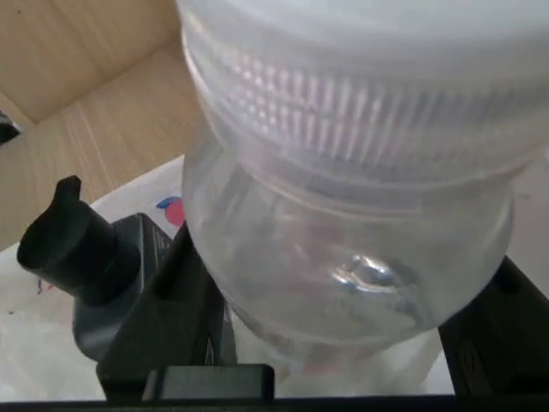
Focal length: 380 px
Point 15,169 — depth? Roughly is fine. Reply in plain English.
44 centimeters or so.
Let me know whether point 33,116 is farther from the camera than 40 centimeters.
Yes
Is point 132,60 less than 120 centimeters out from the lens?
Yes
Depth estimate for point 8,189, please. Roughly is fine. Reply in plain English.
Close to 42 centimeters.
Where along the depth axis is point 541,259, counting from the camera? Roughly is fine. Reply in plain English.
14 centimeters.
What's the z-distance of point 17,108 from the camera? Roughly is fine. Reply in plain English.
The camera is 50 centimeters from point 17,108.
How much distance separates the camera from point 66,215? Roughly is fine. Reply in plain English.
The camera is 14 centimeters from point 66,215.
